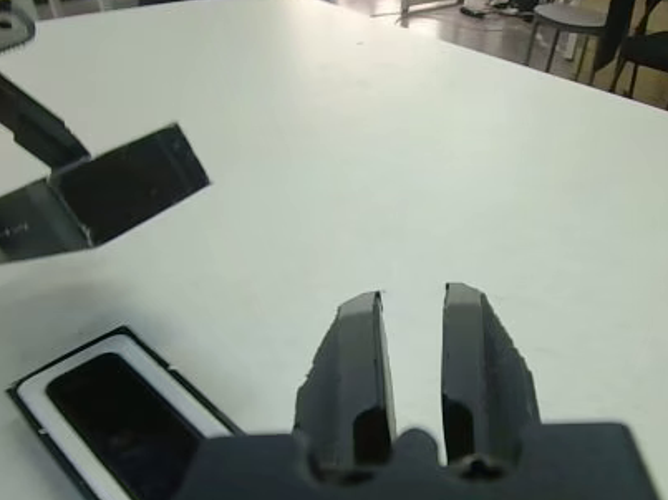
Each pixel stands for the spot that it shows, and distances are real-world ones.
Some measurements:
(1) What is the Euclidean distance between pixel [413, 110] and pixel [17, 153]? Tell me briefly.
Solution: The straight-line distance between pixel [413, 110] and pixel [17, 153] is 32.4 centimetres.
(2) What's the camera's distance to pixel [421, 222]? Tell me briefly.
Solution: The photo places pixel [421, 222] at a depth of 33.1 centimetres.
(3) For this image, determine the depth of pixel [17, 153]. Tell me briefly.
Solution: Measured from the camera, pixel [17, 153] is 42.1 centimetres away.
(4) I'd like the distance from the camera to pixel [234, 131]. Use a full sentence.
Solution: From the look of it, pixel [234, 131] is 45.6 centimetres from the camera.
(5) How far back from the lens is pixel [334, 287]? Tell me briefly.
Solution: Pixel [334, 287] lies at roughly 27.8 centimetres from the camera.
